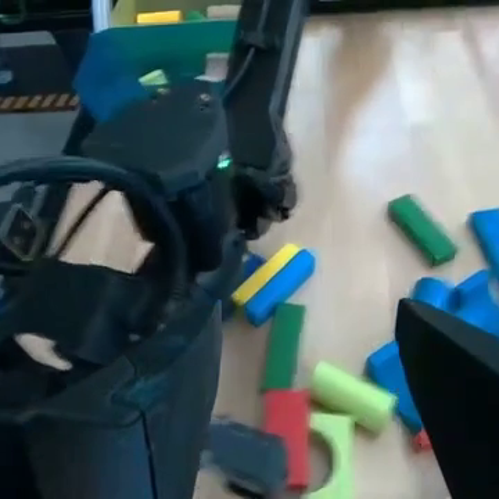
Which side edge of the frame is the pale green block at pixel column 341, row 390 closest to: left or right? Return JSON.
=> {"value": "right"}
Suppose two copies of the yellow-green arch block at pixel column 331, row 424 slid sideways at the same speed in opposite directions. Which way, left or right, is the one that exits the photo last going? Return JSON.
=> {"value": "left"}
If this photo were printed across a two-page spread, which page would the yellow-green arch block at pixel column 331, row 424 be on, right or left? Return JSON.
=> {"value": "right"}
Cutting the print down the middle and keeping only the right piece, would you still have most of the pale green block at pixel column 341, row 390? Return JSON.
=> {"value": "yes"}
